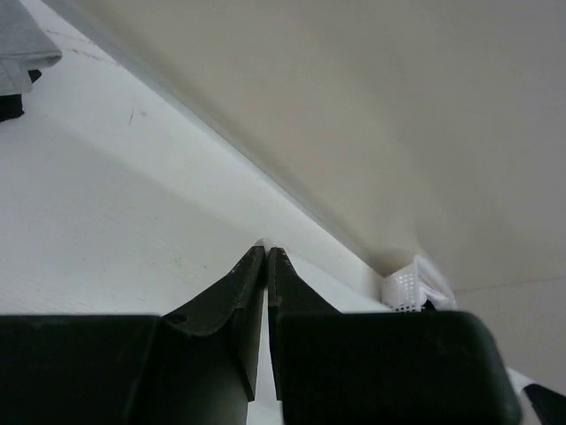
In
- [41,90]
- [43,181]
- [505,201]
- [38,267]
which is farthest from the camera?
[505,201]

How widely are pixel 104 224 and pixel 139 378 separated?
39.2cm

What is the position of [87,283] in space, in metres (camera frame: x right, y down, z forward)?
(-0.194, 0.068, 0.352)

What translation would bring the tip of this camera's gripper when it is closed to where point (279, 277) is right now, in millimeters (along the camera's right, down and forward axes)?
(6, 2, -44)

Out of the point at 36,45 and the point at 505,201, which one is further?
the point at 505,201

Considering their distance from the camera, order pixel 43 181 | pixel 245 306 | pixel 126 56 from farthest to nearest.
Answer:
pixel 126 56 > pixel 43 181 > pixel 245 306

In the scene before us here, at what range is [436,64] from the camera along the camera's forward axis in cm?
41.1

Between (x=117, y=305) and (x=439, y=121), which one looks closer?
(x=117, y=305)

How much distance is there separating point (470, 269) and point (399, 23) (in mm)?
619

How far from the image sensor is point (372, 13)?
14.92 inches

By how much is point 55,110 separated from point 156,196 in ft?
0.469

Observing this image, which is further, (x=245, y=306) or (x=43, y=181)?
(x=43, y=181)

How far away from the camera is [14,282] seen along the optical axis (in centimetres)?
30.7

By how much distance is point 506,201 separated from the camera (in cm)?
58.4

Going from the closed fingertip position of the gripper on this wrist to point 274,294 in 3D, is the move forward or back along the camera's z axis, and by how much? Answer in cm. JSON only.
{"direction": "back", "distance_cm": 5.7}

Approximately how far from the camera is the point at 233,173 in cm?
55.7

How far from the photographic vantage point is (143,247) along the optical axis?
0.408 meters

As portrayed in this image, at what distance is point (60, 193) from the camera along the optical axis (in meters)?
0.356

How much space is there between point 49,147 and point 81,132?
4.2 cm

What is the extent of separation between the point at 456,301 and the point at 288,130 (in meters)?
0.679

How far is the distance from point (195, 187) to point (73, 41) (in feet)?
0.751

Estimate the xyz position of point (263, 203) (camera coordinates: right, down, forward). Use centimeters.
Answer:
(-2.3, -2.4, 59.1)

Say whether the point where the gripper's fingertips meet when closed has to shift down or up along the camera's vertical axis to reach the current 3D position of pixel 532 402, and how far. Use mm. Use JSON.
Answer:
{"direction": "down", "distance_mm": 145}

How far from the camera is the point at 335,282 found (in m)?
0.685

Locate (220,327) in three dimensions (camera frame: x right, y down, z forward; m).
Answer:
(-0.011, 0.021, 0.066)

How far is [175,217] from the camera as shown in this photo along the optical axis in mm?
453

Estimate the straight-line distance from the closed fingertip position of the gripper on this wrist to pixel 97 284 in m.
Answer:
0.282
